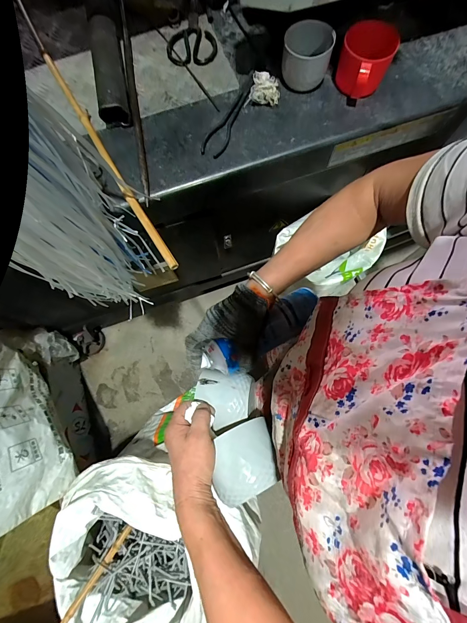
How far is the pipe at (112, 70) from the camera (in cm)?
65.0
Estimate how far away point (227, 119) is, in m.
0.632
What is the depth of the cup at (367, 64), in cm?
60.3
